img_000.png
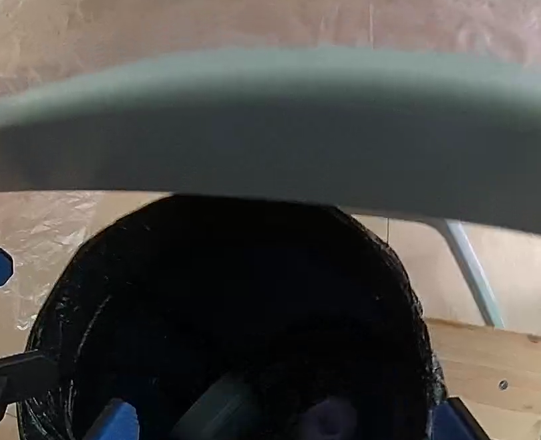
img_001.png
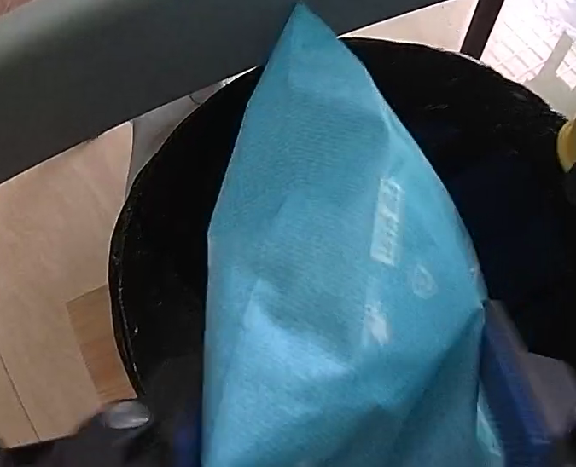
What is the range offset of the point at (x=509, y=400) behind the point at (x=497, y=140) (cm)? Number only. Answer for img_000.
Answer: 26.1
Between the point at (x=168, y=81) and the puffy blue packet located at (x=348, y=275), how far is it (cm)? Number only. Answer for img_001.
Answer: 6.4
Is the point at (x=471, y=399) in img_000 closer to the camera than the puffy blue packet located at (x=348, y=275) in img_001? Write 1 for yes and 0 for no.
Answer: 0
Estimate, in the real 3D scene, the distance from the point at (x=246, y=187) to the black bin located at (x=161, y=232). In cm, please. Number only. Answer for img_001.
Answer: 12.8
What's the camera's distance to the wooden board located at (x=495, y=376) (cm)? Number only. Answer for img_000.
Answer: 34.3
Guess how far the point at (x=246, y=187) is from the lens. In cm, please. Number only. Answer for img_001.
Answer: 9.9
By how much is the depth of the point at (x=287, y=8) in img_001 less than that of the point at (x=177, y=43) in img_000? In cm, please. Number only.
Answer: 2.7
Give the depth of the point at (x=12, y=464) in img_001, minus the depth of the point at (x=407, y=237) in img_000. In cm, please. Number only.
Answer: -84.7
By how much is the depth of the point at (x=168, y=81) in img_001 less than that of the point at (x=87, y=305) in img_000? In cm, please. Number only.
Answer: 12.2
